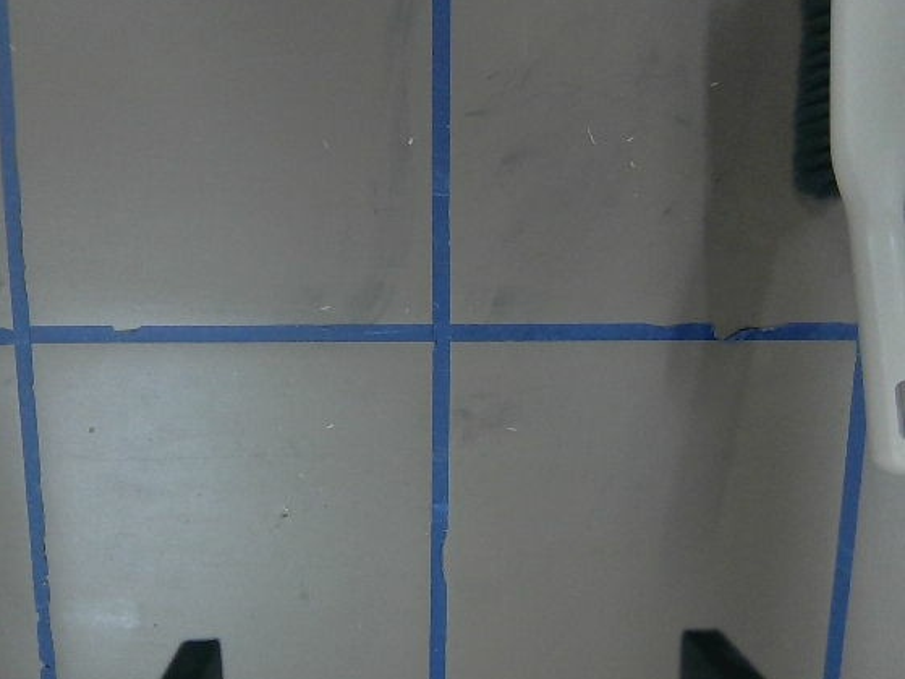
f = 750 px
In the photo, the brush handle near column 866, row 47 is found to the right of the gripper.
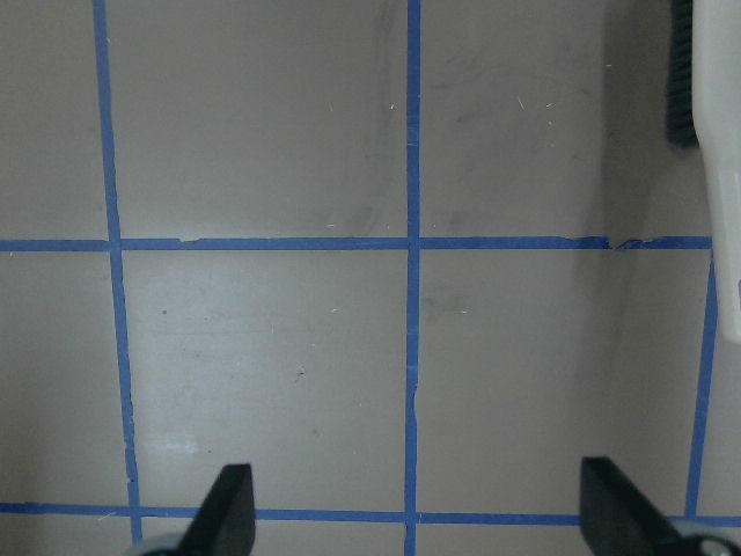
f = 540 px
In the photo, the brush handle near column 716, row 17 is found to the right of the gripper.
